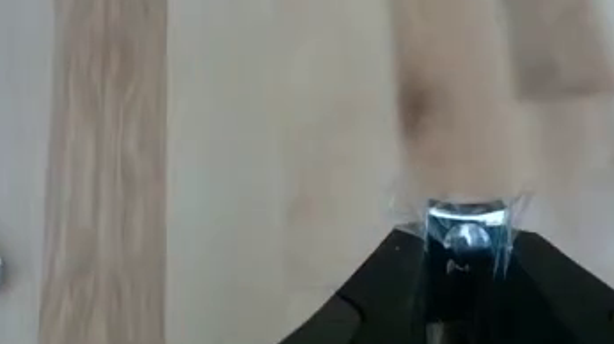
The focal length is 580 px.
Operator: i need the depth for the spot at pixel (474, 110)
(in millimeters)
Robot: 205mm
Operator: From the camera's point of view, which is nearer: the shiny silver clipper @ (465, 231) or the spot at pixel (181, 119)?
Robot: The shiny silver clipper @ (465, 231)
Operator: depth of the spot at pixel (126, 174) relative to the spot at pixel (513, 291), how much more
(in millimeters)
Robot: 147mm
